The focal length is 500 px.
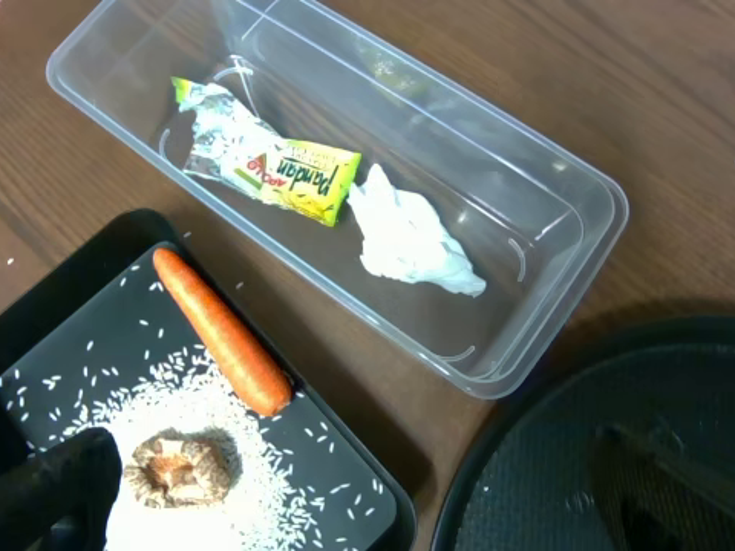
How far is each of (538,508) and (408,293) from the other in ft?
0.512

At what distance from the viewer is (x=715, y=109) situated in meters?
0.372

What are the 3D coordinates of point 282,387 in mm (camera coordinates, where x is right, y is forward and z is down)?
(-53, 308, 70)

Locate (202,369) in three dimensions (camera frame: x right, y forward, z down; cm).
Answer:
(-11.1, 33.2, 6.4)

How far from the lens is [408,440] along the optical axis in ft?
1.052

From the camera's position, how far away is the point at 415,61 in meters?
0.284

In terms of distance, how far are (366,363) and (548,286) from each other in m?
0.127

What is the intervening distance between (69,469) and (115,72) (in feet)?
1.088

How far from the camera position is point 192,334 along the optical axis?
0.339 metres

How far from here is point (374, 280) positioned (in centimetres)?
34.7

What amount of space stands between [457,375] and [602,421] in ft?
0.405

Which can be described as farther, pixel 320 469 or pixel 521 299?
pixel 521 299

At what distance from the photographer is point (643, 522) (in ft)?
0.263

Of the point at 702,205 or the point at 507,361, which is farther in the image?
the point at 702,205

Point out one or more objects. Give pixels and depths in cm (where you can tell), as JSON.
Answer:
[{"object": "orange carrot", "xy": [222, 331], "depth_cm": 31.9}, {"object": "clear box", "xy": [535, 291]}, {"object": "crumpled tissue", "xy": [418, 250], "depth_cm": 31.8}, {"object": "yellow-green wrapper", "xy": [267, 153], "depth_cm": 35.2}]

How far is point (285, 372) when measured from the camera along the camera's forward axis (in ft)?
1.058

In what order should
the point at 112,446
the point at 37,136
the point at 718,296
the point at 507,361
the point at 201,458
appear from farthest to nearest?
the point at 37,136 → the point at 718,296 → the point at 201,458 → the point at 507,361 → the point at 112,446

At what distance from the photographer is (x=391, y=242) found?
1.053 feet
